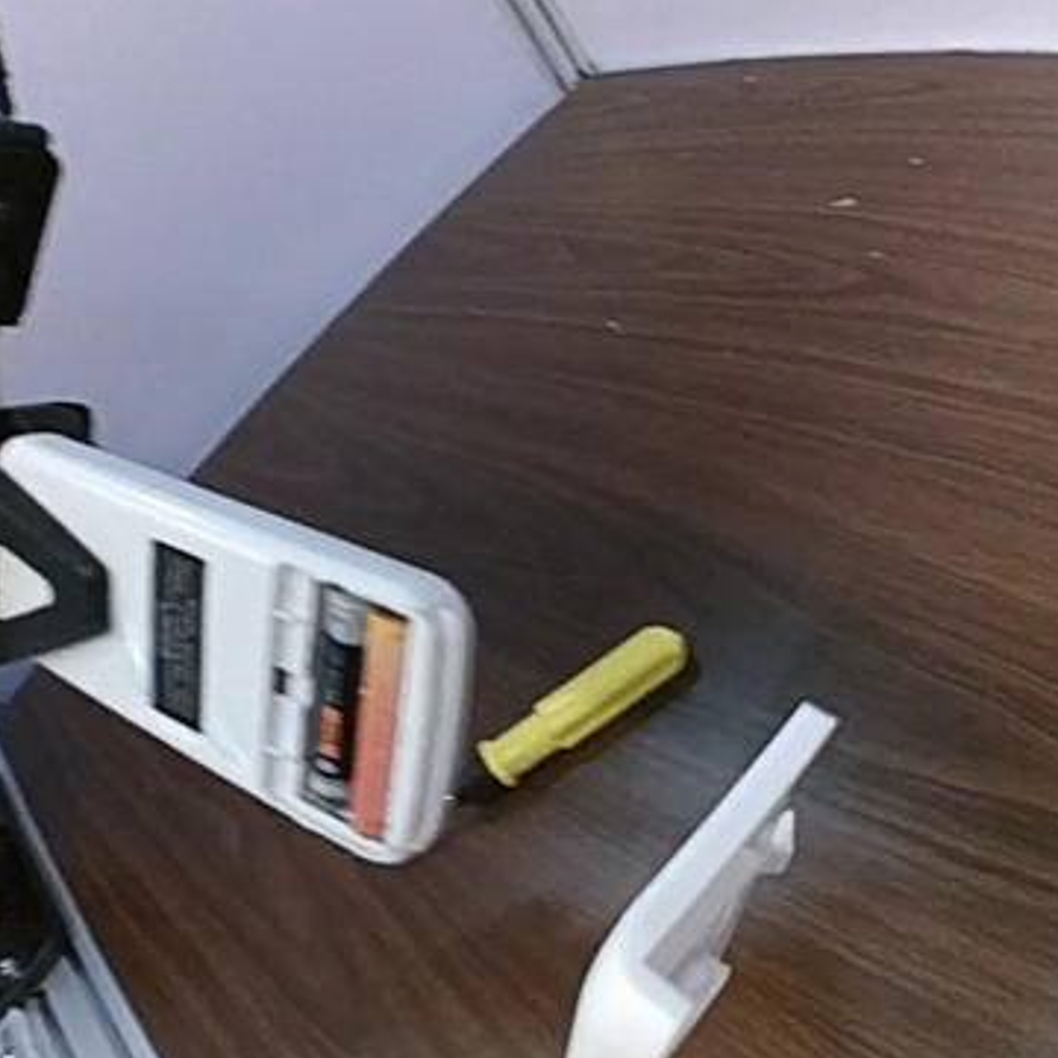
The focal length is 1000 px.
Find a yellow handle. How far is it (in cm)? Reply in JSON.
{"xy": [624, 674], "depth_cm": 35.1}
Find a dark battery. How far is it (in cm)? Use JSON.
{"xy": [342, 612], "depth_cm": 16.5}
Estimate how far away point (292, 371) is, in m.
0.684
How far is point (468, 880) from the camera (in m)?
0.348
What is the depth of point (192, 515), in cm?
17.6
